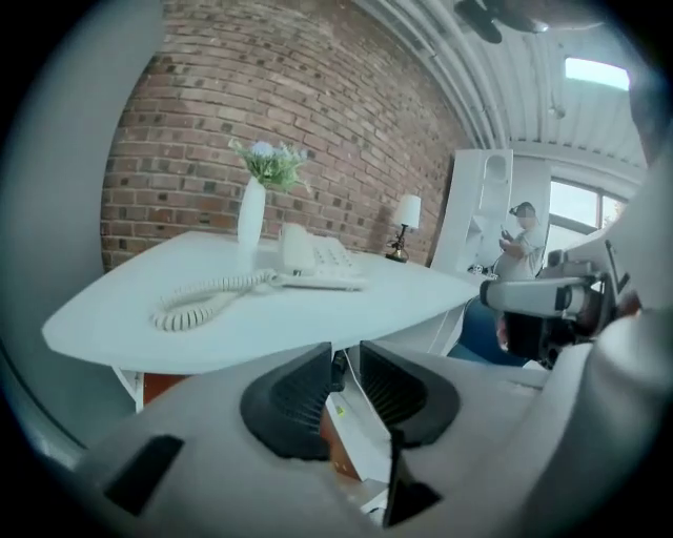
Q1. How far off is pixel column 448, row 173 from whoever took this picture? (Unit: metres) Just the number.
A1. 1.257

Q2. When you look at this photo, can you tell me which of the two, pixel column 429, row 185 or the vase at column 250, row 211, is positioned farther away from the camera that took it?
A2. pixel column 429, row 185

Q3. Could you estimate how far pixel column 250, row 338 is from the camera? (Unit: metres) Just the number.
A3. 0.124

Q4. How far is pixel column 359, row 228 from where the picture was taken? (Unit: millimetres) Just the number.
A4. 888

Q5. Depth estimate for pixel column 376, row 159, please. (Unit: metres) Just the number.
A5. 0.794

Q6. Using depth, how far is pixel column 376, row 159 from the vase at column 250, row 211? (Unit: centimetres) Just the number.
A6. 76.1

